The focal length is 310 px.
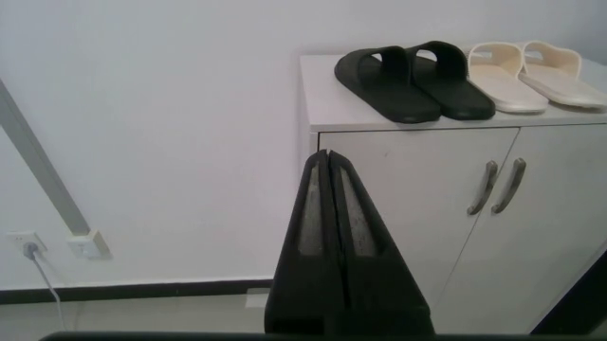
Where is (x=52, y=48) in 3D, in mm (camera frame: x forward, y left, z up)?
(526, 423, 217)

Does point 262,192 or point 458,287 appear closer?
point 458,287

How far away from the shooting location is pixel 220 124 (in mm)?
622

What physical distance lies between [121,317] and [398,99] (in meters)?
0.963

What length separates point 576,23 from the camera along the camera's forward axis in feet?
1.863

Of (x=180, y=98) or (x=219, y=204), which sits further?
(x=219, y=204)

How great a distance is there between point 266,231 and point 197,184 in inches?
8.57

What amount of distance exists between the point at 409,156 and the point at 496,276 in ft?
1.120

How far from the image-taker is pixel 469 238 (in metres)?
0.469

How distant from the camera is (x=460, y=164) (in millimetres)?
381

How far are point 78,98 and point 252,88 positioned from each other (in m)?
0.327

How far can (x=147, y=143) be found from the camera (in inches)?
25.07

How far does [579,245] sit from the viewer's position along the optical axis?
494 mm

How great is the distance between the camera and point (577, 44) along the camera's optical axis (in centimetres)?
59.0

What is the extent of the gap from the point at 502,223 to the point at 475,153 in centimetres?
15.2

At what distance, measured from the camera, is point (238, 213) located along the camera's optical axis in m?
0.761

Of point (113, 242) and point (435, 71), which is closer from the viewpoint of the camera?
point (435, 71)

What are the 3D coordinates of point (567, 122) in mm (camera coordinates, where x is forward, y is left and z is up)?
(360, -319, 62)

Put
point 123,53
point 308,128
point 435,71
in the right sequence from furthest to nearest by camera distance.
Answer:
point 123,53, point 435,71, point 308,128

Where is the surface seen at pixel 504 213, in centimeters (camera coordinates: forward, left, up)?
(44.2, -29.7, -5.6)

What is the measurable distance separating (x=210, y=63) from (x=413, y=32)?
373 mm

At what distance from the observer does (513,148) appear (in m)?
0.374

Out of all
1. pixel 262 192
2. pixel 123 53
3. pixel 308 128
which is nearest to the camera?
pixel 308 128
